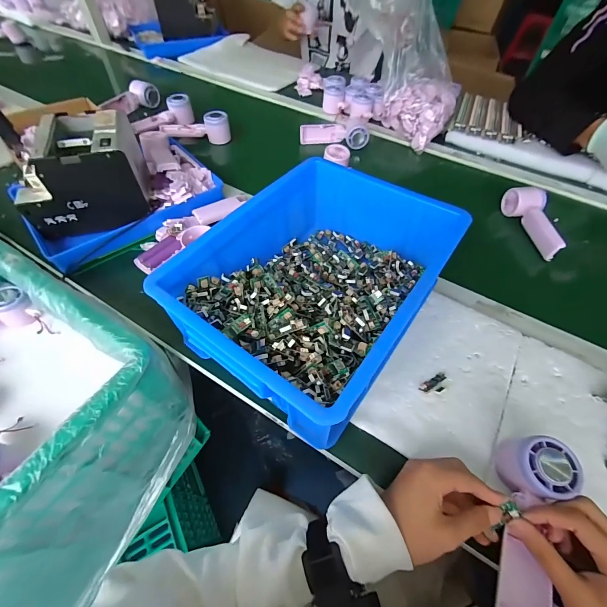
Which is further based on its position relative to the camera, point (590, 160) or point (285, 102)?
point (285, 102)

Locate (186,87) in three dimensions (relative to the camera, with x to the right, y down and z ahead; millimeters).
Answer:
(-446, -820, 1159)

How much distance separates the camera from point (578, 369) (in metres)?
0.415

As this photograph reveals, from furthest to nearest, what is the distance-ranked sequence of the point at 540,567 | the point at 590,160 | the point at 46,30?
the point at 46,30
the point at 590,160
the point at 540,567

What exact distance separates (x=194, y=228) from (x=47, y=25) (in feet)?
4.639

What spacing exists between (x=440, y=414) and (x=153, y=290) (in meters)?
0.366

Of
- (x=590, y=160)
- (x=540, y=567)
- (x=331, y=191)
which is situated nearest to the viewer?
(x=540, y=567)

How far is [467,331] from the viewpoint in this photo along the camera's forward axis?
0.442 metres

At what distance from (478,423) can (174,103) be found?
0.914 m

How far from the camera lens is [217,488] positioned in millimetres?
958

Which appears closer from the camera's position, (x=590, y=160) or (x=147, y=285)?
(x=147, y=285)

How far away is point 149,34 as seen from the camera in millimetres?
1083

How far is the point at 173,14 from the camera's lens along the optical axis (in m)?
0.998

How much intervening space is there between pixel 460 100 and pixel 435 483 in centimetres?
95.0

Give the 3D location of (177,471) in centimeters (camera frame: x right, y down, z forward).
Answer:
(-25.6, 34.1, 61.8)

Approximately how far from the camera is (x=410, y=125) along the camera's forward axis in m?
0.741

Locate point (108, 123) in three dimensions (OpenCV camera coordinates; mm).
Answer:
(-302, -278, 471)

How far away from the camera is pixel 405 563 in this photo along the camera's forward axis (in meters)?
0.259

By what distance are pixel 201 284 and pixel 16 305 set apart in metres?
0.397

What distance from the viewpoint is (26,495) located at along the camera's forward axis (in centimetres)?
27.9

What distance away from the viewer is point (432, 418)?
0.372 metres

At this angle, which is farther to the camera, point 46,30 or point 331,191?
point 46,30

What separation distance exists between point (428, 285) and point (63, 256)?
540 millimetres
